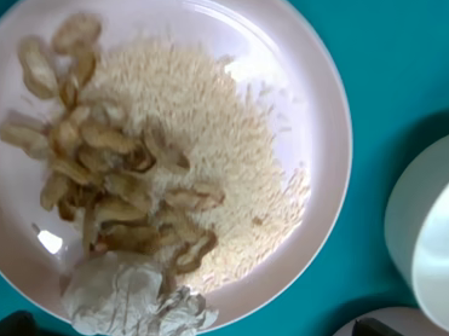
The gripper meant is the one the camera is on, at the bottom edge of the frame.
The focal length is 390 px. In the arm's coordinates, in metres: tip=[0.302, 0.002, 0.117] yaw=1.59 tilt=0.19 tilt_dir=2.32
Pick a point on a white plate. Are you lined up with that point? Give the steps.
White plate: pixel (214, 10)
Going straight down, the gripper lands at: (165, 194)
Gap right in the image ~ 0.025 m
Gap up in the image ~ 0.084 m
Image right, in the arm's axes = (cos(yaw), sin(yaw)) = (cos(1.59), sin(1.59)) = (-0.019, 1.000)
Image up, in the arm's axes = (-sin(yaw), cos(yaw)) = (-1.000, -0.019)
Move = gap right * image right + gap up * image up = 0.025 * (-0.019, 1.000) + 0.084 * (-1.000, -0.019) = (-0.084, 0.023) m
Target = tip + move = (0.302, 0.002) + (-0.084, 0.023) = (0.218, 0.025) m
Distance to move = sqrt((-0.084)**2 + 0.023**2) = 0.087 m
Lined up (within 0.02 m)? 0.087 >= 0.02, so no
